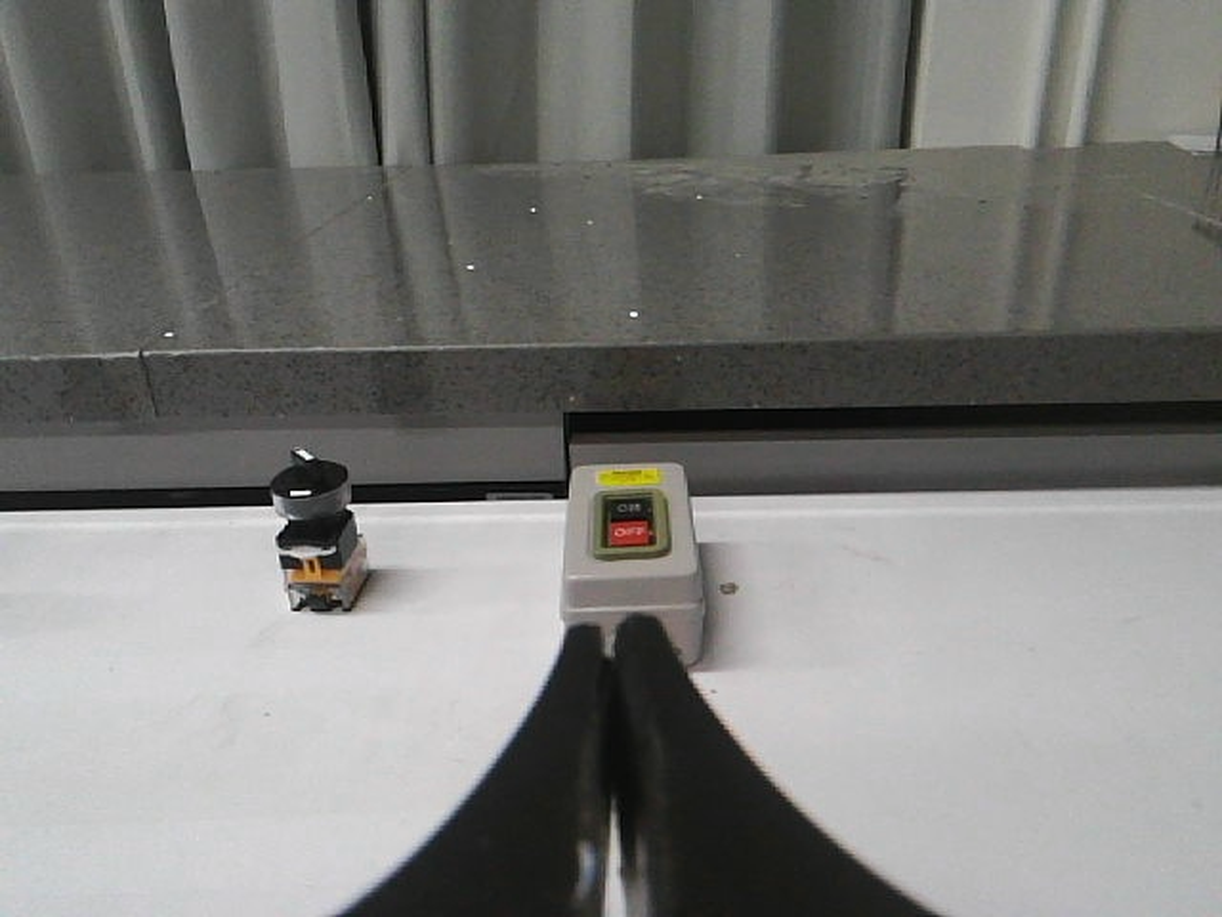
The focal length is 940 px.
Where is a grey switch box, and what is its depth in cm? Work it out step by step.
Pixel: (631, 533)
Edge pixels: (564, 563), (697, 563)
Size in the image = 697 - 564 = 133 px
True size ~ 5.5 cm
Distance from the camera = focal length * true size / size in the image = 940 * 5.5 / 133 = 38.9 cm
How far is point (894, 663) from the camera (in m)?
0.398
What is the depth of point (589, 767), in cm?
8.0
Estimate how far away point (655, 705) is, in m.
0.090
